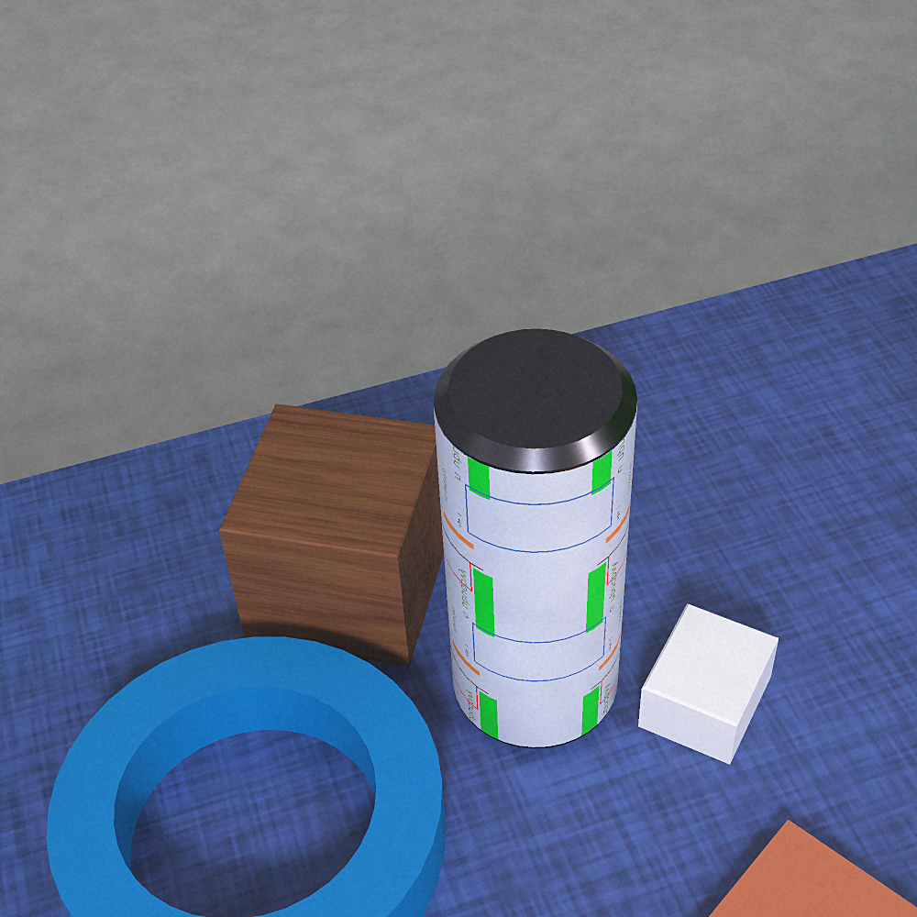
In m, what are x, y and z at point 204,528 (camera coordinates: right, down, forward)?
(-0.092, 0.025, 0.524)

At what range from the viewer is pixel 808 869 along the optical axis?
0.415 metres

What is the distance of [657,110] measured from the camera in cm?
233.6

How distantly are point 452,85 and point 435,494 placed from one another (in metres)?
2.030

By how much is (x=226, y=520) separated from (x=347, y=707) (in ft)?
0.225

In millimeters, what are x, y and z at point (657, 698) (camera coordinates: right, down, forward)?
(61, 73, 443)

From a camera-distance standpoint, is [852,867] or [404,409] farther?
[404,409]

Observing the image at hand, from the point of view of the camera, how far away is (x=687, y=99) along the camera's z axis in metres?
2.355

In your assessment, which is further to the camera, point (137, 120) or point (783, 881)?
point (137, 120)

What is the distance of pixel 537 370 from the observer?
0.379m

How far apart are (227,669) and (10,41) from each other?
93.37 inches

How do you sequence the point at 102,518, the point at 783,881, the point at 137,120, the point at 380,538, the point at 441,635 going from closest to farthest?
the point at 783,881 < the point at 380,538 < the point at 441,635 < the point at 102,518 < the point at 137,120

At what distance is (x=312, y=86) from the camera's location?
242.4 cm

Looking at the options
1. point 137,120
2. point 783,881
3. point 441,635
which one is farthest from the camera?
point 137,120

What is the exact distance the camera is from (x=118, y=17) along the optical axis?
2.607 metres

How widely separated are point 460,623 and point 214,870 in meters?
0.105

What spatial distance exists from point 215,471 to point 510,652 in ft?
0.569

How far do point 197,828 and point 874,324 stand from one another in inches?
13.08

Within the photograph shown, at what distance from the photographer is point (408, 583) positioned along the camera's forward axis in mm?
458

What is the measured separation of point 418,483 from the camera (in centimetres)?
45.7

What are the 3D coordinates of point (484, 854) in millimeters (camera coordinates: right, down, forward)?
(8, 118, 431)

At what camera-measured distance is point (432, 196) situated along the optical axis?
2199mm
